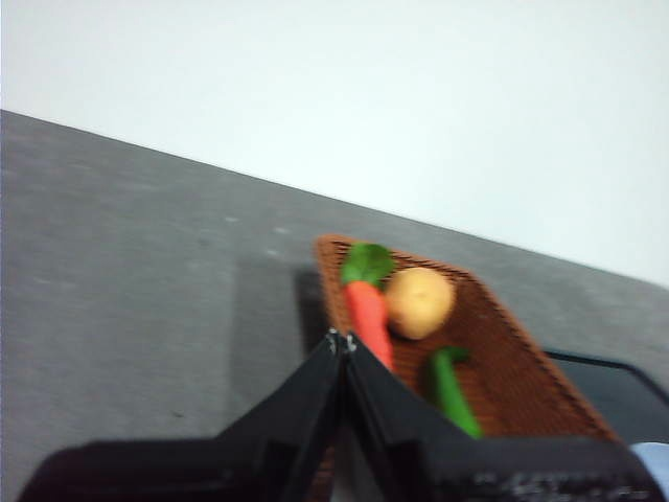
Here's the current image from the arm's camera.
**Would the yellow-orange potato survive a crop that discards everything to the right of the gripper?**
No.

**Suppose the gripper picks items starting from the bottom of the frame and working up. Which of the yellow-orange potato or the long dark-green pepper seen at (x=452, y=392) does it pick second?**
The yellow-orange potato.

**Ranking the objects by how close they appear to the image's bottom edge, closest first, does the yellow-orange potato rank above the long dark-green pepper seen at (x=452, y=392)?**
No.

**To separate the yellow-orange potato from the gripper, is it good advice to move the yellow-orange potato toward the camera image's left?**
No.

